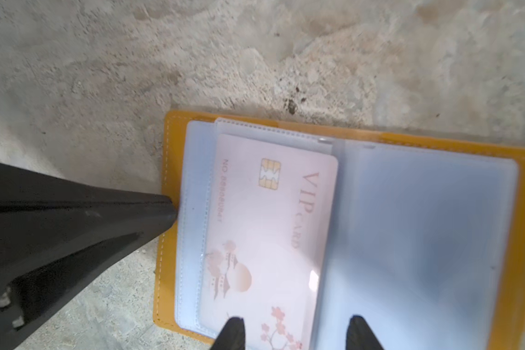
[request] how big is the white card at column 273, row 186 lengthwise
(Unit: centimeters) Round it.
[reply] approximately 9 cm
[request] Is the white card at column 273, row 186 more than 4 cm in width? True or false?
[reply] true
